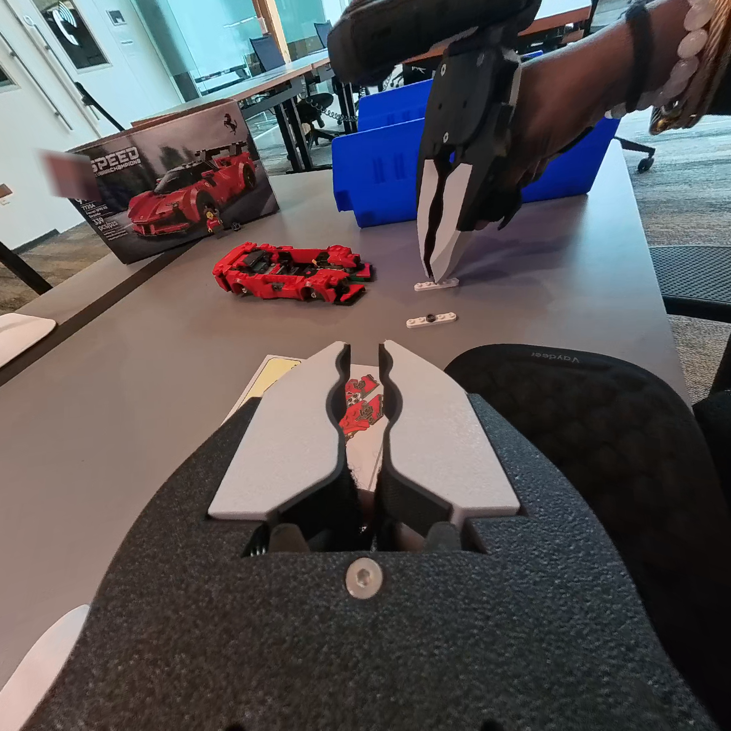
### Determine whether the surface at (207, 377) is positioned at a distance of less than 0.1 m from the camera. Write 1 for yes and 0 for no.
0

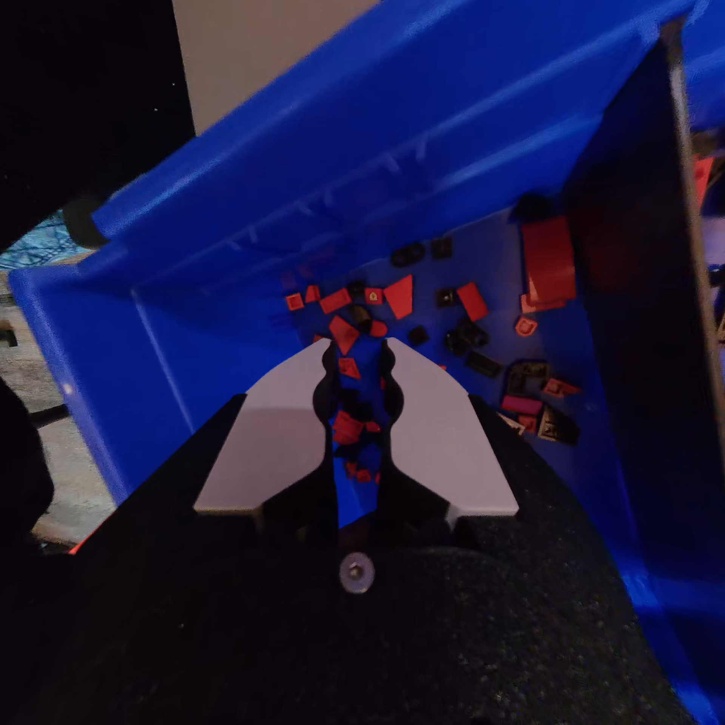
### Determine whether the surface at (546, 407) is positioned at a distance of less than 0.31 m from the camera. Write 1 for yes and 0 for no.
1

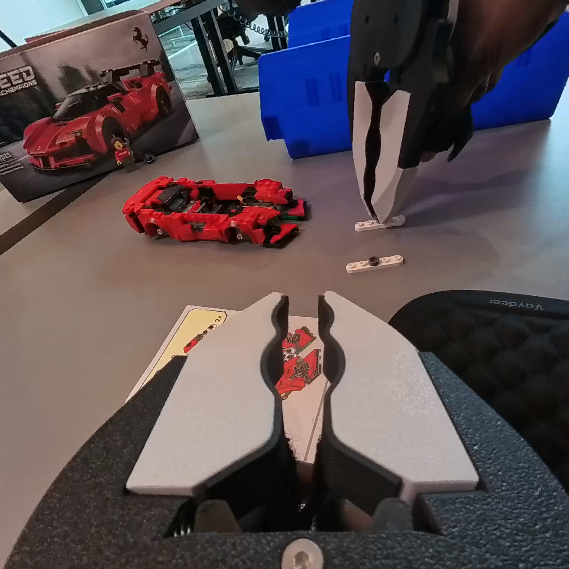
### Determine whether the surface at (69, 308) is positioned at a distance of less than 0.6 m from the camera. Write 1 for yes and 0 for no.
1

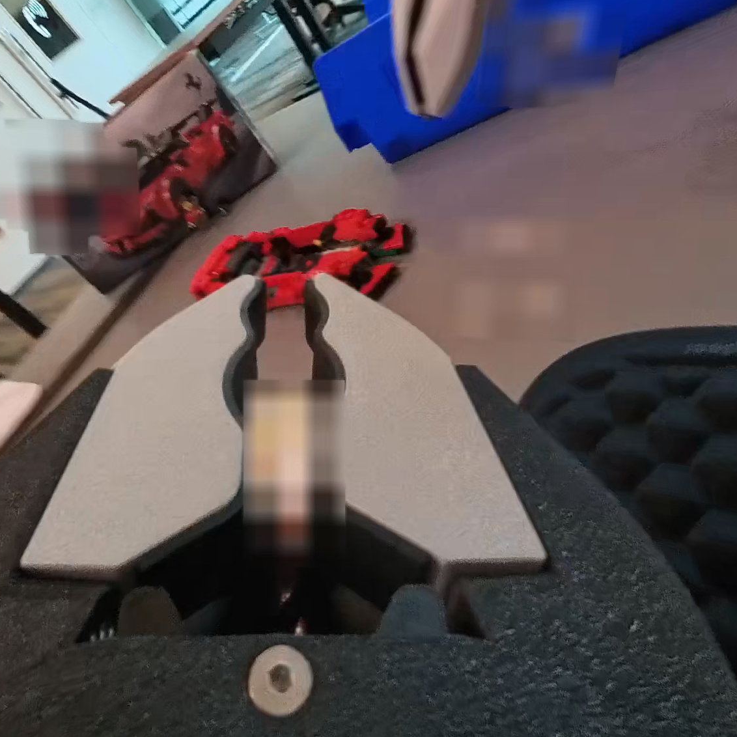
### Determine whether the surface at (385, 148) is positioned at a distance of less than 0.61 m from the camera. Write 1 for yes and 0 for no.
1

